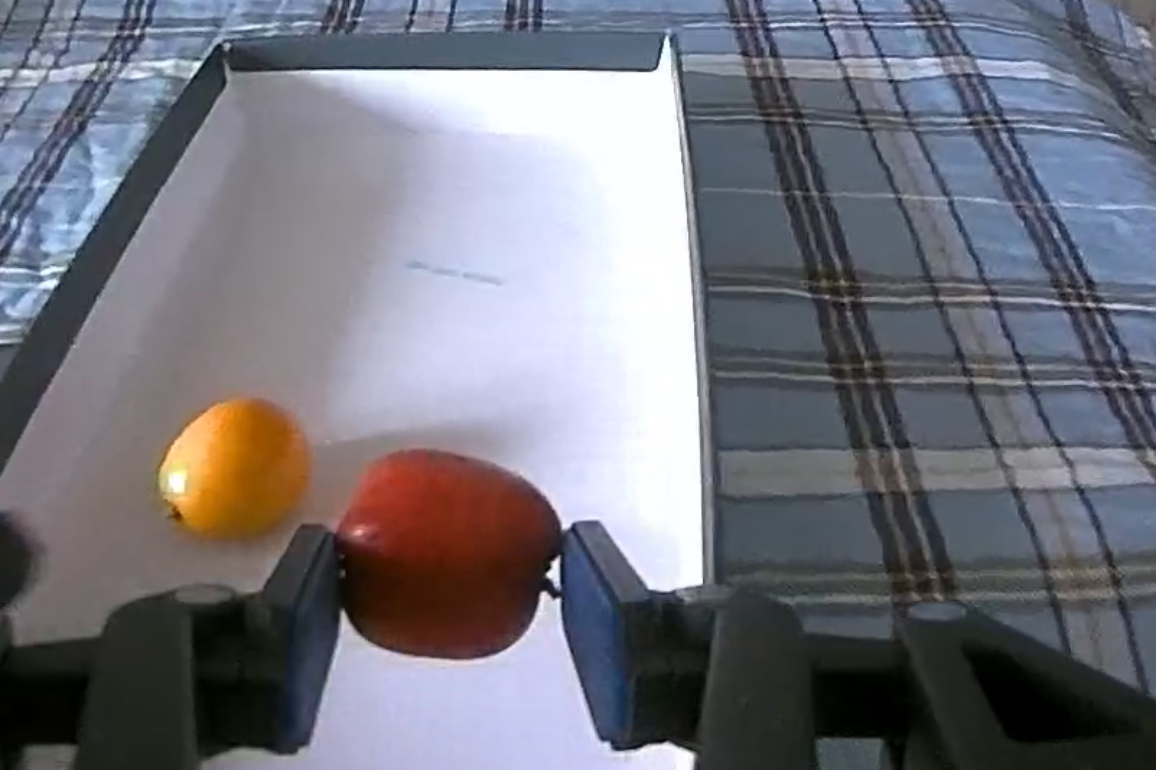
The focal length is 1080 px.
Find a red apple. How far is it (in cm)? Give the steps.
Location: (449, 552)
Opposite edges: (411, 656), (471, 457)
Size in pixels = √((471 − 411)² + (656 − 457)²) = 208 px
Actual size ≈ 2.8 cm
Distance from the camera = focal length × actual size / size in pixels = 1080 × 2.8 / 208 = 14.5 cm
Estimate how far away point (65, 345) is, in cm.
28.7
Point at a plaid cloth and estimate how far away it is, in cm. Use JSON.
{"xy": [933, 297], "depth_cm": 31.7}
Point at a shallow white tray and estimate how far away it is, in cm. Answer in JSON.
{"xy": [471, 153], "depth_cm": 39.0}
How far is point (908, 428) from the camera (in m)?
0.277
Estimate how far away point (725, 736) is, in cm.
7.1
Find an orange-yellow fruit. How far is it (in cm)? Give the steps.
Location: (235, 466)
Opposite edges: (207, 540), (265, 400)
Size in pixels = √((265 − 207)² + (540 − 400)²) = 152 px
Actual size ≈ 3.7 cm
Distance from the camera = focal length × actual size / size in pixels = 1080 × 3.7 / 152 = 26.3 cm
